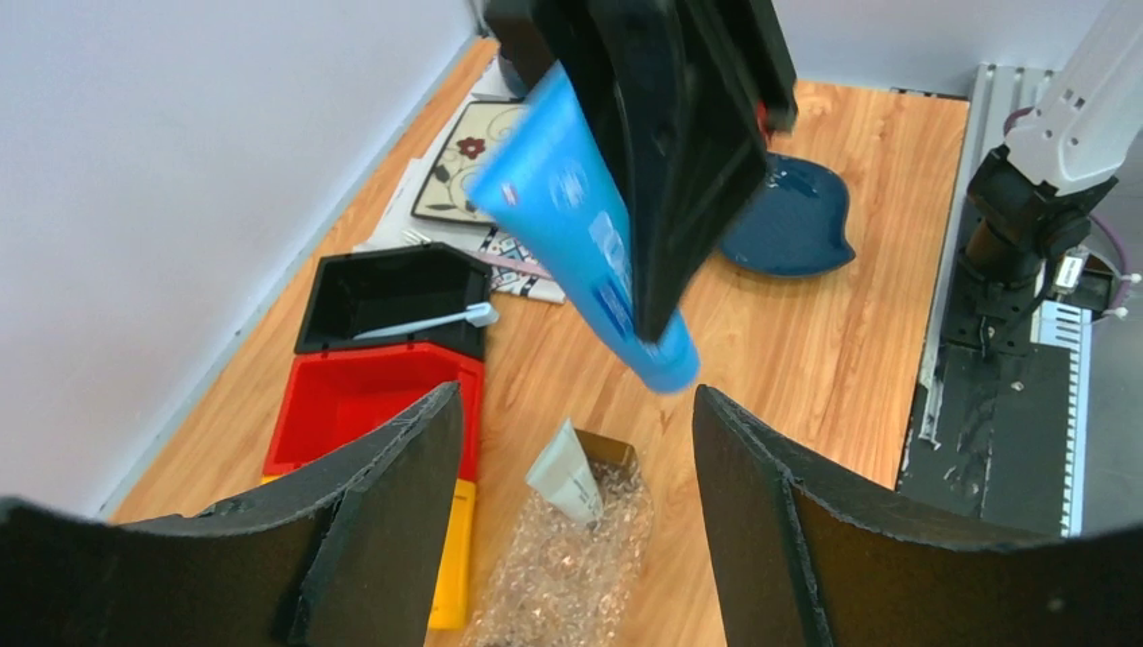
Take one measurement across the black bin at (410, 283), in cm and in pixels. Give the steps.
Physical size ≈ 17.7 cm
Opposite edges: (311, 296), (478, 302)
Size in the image = √((478 - 311)² + (302 - 296)²) = 167 px
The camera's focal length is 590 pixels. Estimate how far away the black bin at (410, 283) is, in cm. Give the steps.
Distance from the camera = focal length · physical size / size in the image = 590 · 17.7 / 167 = 62.5 cm
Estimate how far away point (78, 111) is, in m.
0.513
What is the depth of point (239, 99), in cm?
64.0
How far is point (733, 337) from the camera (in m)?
0.587
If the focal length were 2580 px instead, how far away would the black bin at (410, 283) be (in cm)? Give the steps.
Distance from the camera = focal length · physical size / size in the image = 2580 · 17.7 / 167 = 273.4 cm
